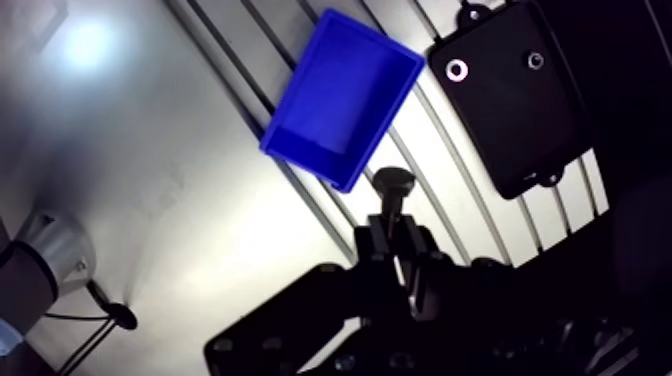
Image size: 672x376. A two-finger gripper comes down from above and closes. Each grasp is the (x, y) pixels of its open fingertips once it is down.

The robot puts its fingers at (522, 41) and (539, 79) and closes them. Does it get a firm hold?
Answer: Yes

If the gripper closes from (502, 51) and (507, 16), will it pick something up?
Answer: No

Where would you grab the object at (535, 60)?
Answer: [[528, 77], [533, 42]]

